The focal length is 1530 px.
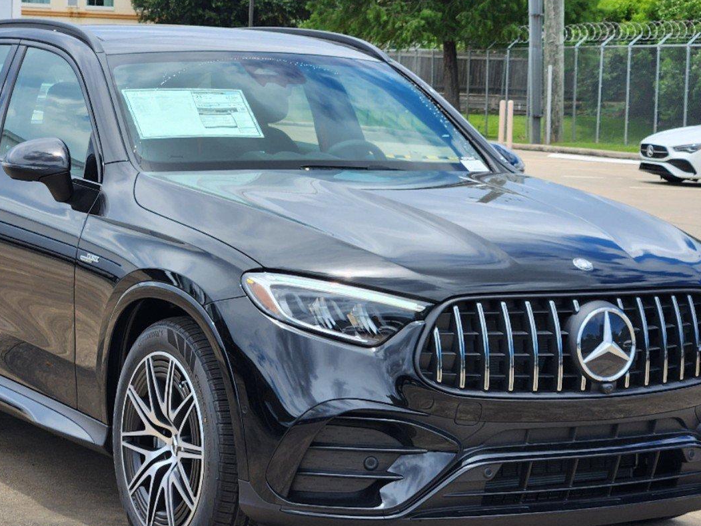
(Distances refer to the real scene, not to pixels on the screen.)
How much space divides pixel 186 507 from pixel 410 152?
172 cm

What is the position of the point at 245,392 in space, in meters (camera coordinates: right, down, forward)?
(-0.28, 0.34, 4.00)

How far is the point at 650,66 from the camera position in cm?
3606

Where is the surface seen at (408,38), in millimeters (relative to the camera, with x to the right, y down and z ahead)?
(2013, -7844, 53639)

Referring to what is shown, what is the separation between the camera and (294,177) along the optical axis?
16.0 feet

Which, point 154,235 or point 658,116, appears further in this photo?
point 658,116

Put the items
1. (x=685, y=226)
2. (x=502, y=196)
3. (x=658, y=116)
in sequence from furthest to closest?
(x=658, y=116) > (x=685, y=226) > (x=502, y=196)

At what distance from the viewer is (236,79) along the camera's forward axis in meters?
5.35

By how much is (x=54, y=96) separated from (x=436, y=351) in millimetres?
2076

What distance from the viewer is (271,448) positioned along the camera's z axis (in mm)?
3956

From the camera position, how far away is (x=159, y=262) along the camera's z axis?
172 inches

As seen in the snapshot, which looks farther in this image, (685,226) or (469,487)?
(685,226)

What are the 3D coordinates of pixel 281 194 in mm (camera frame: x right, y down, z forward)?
(-207, -207, 4573)

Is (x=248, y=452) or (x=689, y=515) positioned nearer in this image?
(x=248, y=452)

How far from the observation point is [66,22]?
556 cm

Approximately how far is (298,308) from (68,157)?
1.28m

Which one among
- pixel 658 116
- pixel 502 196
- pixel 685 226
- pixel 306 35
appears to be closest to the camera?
pixel 502 196

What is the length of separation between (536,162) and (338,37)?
24.5 meters

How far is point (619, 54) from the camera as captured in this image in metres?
37.5

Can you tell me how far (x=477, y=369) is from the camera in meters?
3.95

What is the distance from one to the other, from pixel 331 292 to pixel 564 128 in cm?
3809

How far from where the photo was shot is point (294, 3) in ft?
249

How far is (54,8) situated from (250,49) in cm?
7385
